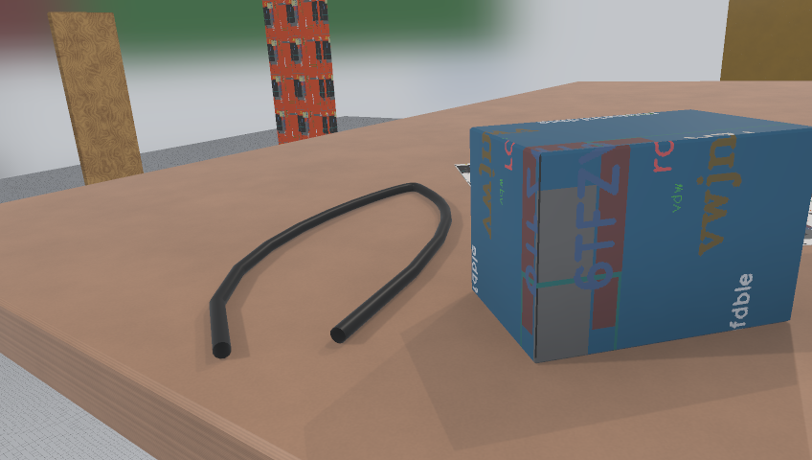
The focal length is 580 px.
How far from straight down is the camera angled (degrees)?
72°
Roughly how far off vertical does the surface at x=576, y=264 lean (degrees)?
0°
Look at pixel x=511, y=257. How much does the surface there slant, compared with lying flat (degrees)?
90°
